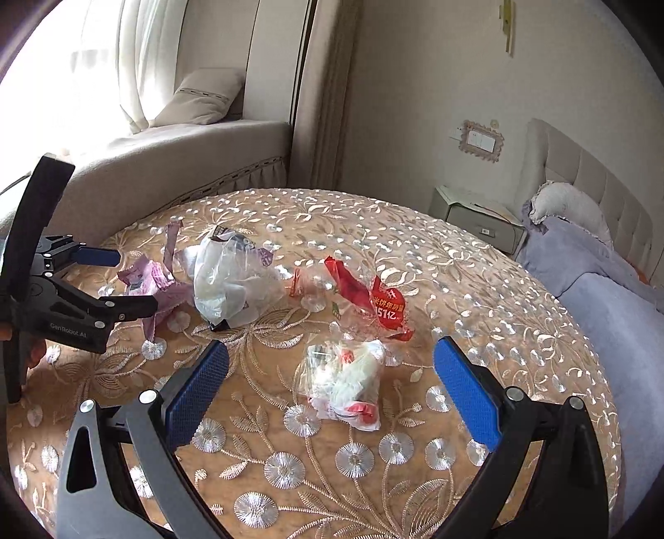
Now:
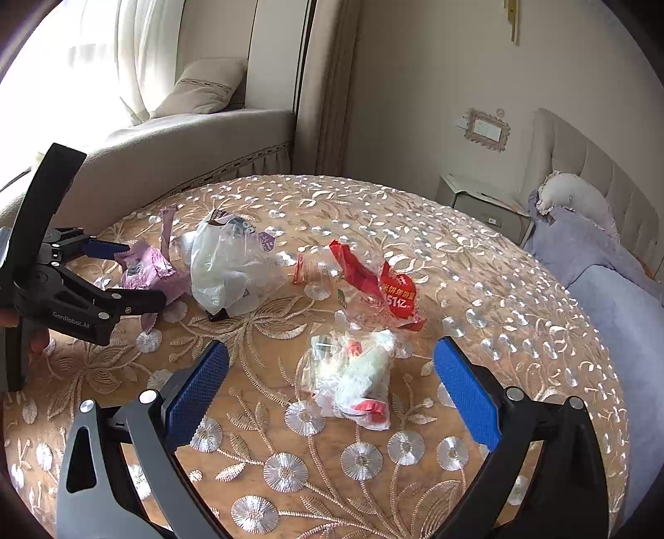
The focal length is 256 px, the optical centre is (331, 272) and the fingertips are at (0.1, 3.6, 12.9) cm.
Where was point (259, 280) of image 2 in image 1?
[258, 293]
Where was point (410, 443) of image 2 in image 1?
[399, 444]
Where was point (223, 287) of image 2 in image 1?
[224, 299]
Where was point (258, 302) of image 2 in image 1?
[257, 314]
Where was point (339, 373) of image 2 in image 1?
[333, 379]
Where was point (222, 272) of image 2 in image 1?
[223, 285]
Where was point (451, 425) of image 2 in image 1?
[438, 428]
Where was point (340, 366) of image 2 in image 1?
[334, 372]
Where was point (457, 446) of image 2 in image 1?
[444, 447]
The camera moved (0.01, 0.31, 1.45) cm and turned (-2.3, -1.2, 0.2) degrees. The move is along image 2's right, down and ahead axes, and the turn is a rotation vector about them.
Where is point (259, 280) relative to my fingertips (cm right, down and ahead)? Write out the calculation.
Match in image 1: (258, 293)
Lens distortion: small
Corrected for the turn = (258, 293) rotated by (2.3, 1.2, -0.2) degrees = (264, 283)
Parallax in x = 264 - 259 = 5 px, too small to triangulate
Depth by eye ~ 18.7 cm
Right of the camera ~ -5.4 cm
Down from the camera ~ 0.5 cm
From the fingertips = (right, down, depth) - fingertips = (-5.4, 0.5, 18.7) - (0.1, 3.6, 12.9) = (-5.5, -3.1, 5.8) cm
If I closed now, would that point be between the fingertips? no
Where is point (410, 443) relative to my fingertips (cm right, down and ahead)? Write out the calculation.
Match in image 1: (399, 444)
Lens distortion: too large to triangulate
Depth by eye ~ 12.6 cm
Right of the camera ~ 4.8 cm
Down from the camera ~ 10.5 cm
From the fingertips = (right, down, depth) - fingertips = (4.8, 10.5, 12.6) - (0.1, 3.6, 12.9) = (4.7, 6.9, -0.3) cm
If I closed now, would that point be between the fingertips? no
